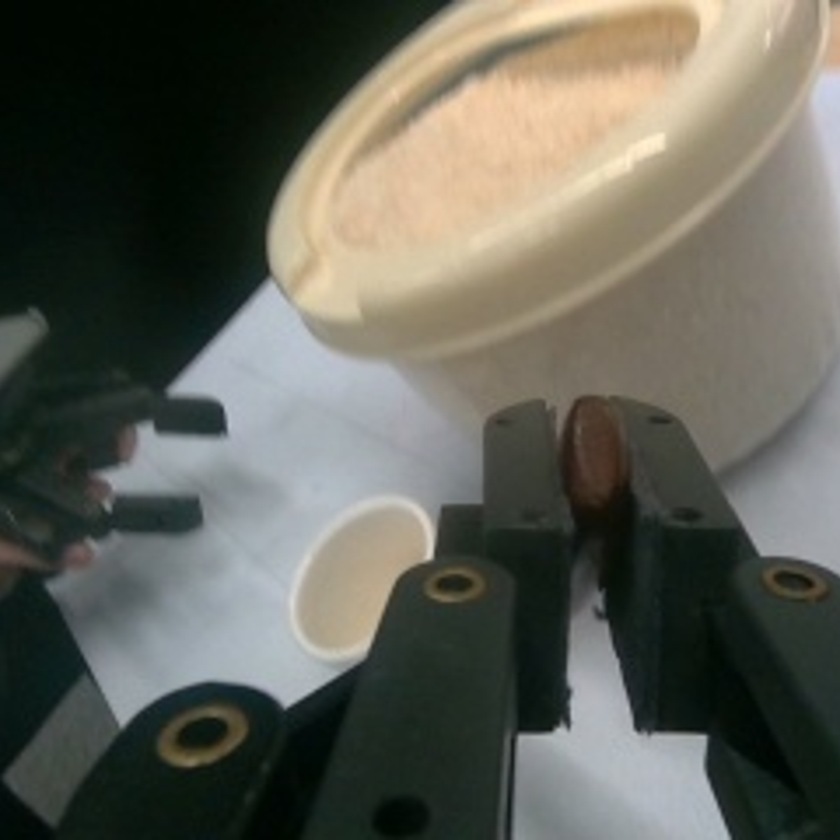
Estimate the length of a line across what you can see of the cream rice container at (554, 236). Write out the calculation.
True size ≈ 19.8 cm
Opposite edges: (271, 234), (838, 234)
Size in the image = 838 - 271 = 567 px
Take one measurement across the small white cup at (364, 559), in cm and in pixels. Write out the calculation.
True size ≈ 6.3 cm
Opposite edges: (304, 650), (405, 499)
Size in the image = √((405 - 304)² + (650 - 499)²) = 182 px
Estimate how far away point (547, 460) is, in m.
0.093
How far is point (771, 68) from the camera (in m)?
0.194
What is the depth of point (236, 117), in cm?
116.9
